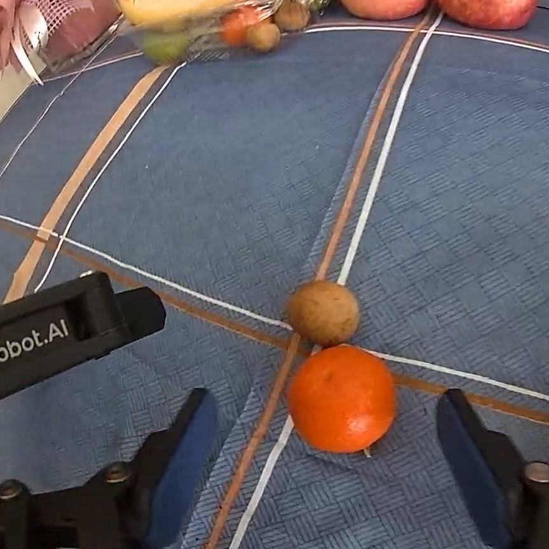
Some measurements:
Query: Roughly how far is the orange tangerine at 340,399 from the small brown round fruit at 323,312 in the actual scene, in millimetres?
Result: around 34 millimetres
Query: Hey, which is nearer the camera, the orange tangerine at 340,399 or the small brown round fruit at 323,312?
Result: the orange tangerine
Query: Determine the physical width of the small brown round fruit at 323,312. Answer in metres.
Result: around 0.027 metres
